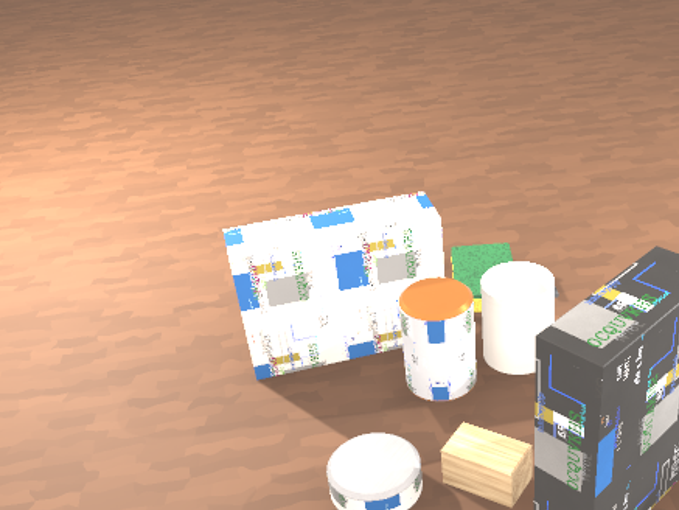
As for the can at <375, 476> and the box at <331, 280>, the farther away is the box.
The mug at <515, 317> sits 87.5 centimeters from the camera.
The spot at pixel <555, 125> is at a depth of 144.7 centimeters.
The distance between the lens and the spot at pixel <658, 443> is 68.9 centimeters.
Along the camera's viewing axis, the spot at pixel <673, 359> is 65.2 centimeters out.
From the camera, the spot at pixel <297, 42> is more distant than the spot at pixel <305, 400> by 103.2 centimeters.
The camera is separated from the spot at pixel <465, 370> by 87.5 centimeters.
